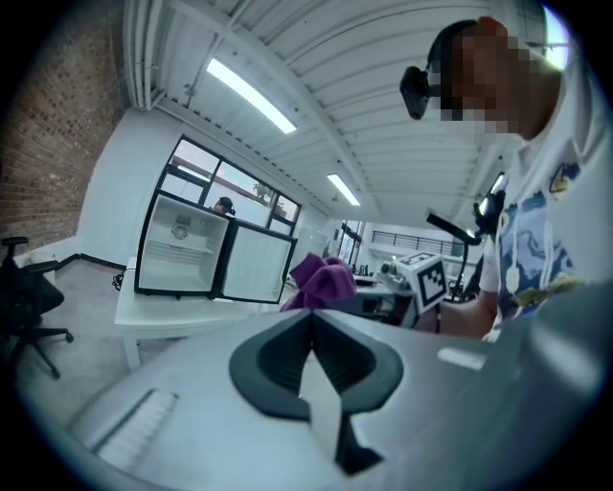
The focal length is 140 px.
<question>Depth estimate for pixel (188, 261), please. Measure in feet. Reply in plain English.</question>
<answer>Close to 2.3 feet.</answer>
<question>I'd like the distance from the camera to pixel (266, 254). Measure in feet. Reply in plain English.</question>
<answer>Somewhere near 2.4 feet.</answer>
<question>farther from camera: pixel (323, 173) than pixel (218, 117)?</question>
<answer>Yes.</answer>
